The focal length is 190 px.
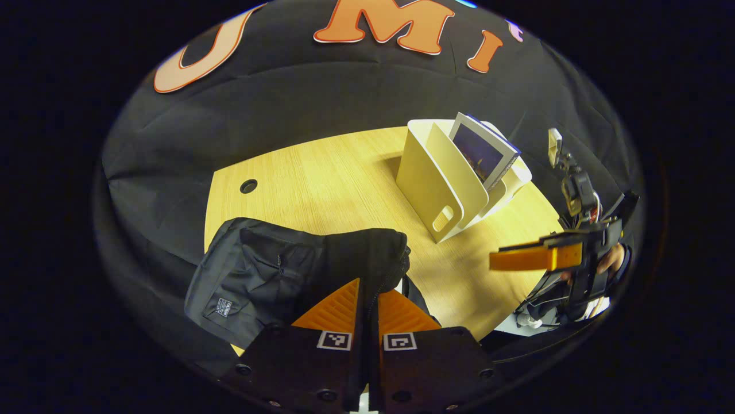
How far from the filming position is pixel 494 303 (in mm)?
312

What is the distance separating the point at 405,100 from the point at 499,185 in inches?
17.48

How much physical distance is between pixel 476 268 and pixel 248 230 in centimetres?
51.3

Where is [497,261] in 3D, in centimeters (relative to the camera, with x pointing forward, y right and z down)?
(15.1, 14.0, 6.0)

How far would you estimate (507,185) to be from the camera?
39.6cm

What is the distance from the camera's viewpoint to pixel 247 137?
16.96 inches

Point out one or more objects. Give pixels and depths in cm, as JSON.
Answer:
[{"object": "wooden table", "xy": [322, 178], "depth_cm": 49.0}, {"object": "book", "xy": [482, 152], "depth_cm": 31.8}, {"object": "black schoolbag", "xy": [259, 276], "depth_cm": 26.3}, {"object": "bookshelf", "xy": [443, 184], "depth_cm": 31.8}]

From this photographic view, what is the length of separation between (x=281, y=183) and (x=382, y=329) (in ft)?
1.60

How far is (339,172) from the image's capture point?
0.51m

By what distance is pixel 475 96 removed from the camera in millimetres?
554

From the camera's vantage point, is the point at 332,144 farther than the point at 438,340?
Yes

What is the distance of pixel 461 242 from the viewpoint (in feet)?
1.33

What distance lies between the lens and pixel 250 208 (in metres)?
0.42

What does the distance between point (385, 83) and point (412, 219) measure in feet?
1.52

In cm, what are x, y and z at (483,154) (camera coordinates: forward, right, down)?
(31.8, 25.4, -13.7)

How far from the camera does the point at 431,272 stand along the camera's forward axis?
0.36m

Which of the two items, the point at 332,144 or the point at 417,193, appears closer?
the point at 417,193

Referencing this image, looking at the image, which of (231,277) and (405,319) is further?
(231,277)
